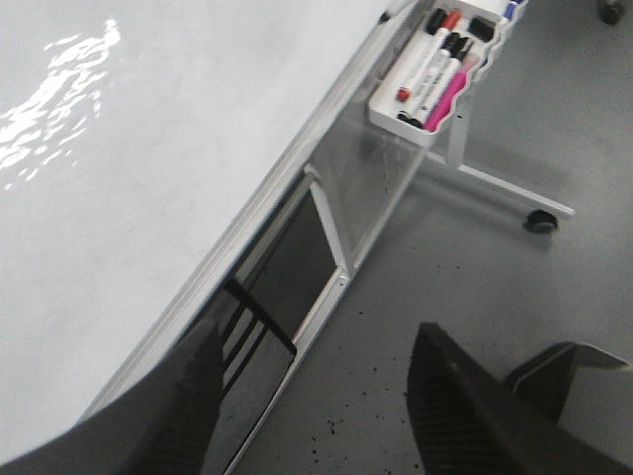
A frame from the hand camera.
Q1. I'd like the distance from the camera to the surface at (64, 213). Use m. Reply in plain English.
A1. From the look of it, the surface at (64, 213) is 0.277 m from the camera.

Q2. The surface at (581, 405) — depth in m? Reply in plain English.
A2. The depth at the surface at (581, 405) is 0.771 m.

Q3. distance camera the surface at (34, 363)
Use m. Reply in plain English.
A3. From the lens, the surface at (34, 363) is about 0.273 m away.

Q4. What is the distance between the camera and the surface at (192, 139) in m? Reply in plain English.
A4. The depth at the surface at (192, 139) is 0.317 m.

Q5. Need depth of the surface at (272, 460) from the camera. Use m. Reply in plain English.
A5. The surface at (272, 460) is at a depth of 1.004 m.

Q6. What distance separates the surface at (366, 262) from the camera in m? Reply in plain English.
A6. In camera coordinates, the surface at (366, 262) has a depth of 1.176 m.

